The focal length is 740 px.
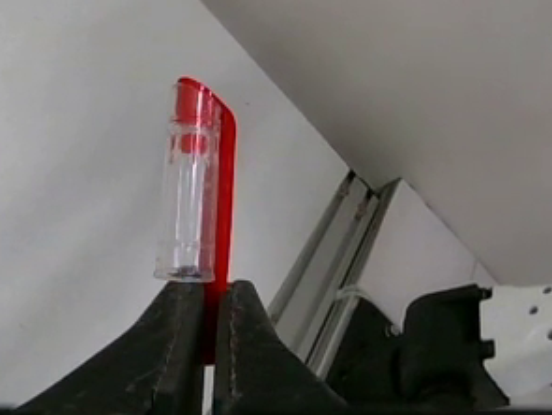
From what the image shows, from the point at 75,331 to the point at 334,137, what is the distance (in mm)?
409

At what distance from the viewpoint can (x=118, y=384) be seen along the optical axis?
0.087 metres

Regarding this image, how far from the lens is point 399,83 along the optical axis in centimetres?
76.0

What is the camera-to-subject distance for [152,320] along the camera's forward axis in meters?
0.114

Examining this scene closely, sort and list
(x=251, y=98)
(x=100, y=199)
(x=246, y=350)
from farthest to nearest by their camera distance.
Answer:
(x=251, y=98) > (x=100, y=199) > (x=246, y=350)

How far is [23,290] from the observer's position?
1.513 feet

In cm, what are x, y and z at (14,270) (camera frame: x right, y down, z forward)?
(-16.8, 4.0, 46.4)

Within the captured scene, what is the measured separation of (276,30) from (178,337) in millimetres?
694

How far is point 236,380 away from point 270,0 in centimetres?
71.3

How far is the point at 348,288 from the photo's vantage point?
68.0cm

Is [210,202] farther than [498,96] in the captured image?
No

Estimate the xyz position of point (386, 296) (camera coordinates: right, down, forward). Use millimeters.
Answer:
(105, 85, 706)

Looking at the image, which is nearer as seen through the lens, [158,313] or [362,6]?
[158,313]

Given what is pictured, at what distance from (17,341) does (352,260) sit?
1.185ft

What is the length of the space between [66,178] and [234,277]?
6.19 inches

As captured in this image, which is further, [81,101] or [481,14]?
[481,14]

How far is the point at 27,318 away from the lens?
0.455m

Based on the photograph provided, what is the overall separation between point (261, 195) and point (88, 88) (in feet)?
0.589

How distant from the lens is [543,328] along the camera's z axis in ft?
1.601

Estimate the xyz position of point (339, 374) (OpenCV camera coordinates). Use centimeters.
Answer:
(5.2, 13.9, 61.2)

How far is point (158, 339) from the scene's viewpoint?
0.104m

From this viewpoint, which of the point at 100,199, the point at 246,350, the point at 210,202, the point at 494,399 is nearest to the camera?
the point at 246,350

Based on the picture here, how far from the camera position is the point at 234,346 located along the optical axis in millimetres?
102
